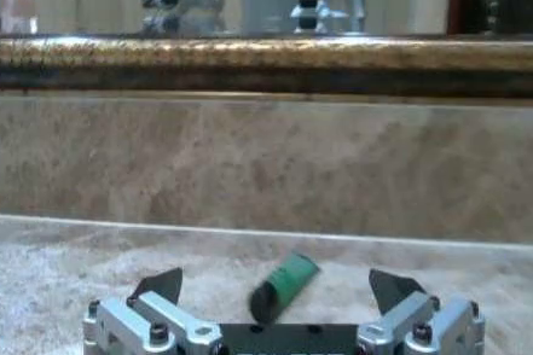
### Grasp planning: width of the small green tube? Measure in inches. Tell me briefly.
Best guess: 1.2 inches.

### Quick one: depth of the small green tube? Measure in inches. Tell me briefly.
It's 13.8 inches away.

